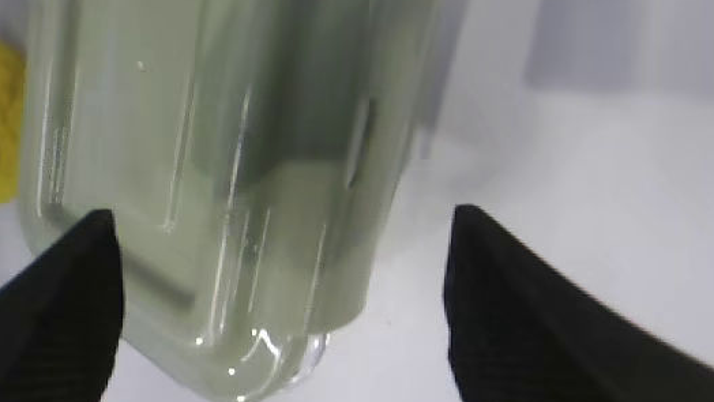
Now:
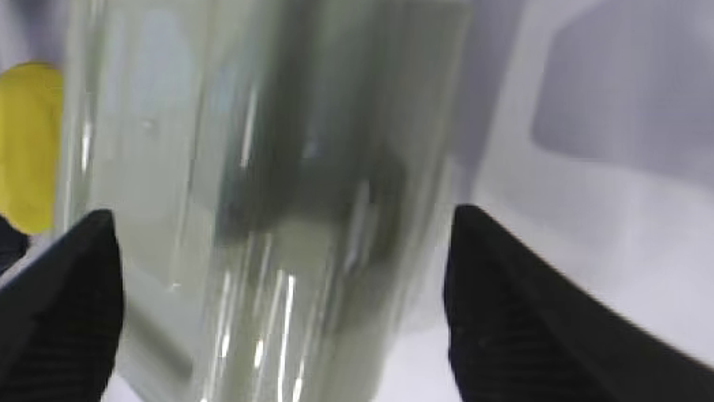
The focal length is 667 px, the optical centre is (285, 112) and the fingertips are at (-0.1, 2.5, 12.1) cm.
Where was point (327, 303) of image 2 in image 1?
[326, 237]
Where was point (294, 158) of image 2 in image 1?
[297, 101]
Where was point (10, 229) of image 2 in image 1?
out of view
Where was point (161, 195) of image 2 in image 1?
[156, 139]
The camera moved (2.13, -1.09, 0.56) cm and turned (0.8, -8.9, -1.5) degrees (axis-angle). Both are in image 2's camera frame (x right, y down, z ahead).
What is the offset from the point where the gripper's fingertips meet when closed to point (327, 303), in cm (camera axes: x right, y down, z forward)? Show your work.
Same point in image 1: (326, 237)
Lens distortion: small
With the camera's turn undone = (326, 237) rotated by (-0.8, 8.9, 1.5) degrees = (429, 252)
Shift in x = 429 - 327 = 102 px
Pixels from centre = 429 - 285 = 144 px
Depth = (focal length · move right - pixels from centre · move ahead) / shift = (667 · 2.13 - 144 · 0.56) / 102 = (1420.71 - 80.64) / 102 = 1340.07 / 102 = 13.1 cm
Right of the camera = (x - centre x) · depth / focal length = (327 - 285) · 13.1 / 667 = 0.8 cm
Down from the camera = (y - centre y) · depth / focal length = (303 - 112) · 13.1 / 667 = 3.8 cm
Offset = (right, down, depth) - fingertips = (0.8, 3.8, 13.1) - (-0.1, 2.5, 12.1) = (0.9, 1.3, 1.0) cm
Between the fingers? maybe
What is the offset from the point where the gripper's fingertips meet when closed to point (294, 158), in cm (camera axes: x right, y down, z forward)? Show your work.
Same point in image 1: (297, 101)
Lens distortion: small
With the camera's turn undone = (297, 101) rotated by (-0.8, 8.9, 1.5) degrees = (402, 112)
Shift in x = 402 - 294 = 108 px
Pixels from centre = 402 - 285 = 117 px
Depth = (focal length · move right - pixels from centre · move ahead) / shift = (667 · 2.13 - 117 · 0.56) / 108 = (1420.71 - 65.52) / 108 = 1355.19 / 108 = 12.5 cm
Right of the camera = (x - centre x) · depth / focal length = (294 - 285) · 12.5 / 667 = 0.2 cm
Down from the camera = (y - centre y) · depth / focal length = (158 - 112) · 12.5 / 667 = 0.9 cm
Offset = (right, down, depth) - fingertips = (0.2, 0.9, 12.5) - (-0.1, 2.5, 12.1) = (0.3, -1.6, 0.4) cm
Between the fingers? maybe
